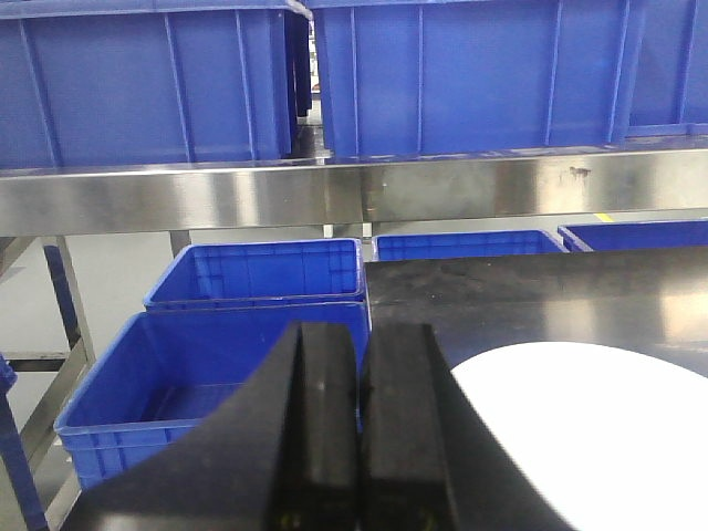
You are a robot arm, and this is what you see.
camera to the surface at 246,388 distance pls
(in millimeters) 90 millimeters or so.
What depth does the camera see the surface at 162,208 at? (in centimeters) About 52.5 centimeters.
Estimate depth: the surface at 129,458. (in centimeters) 79.6 centimeters.
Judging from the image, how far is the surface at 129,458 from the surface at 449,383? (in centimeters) roughly 82.4 centimeters
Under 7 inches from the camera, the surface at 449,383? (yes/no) Yes.
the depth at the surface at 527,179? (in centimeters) Around 53.4 centimeters.
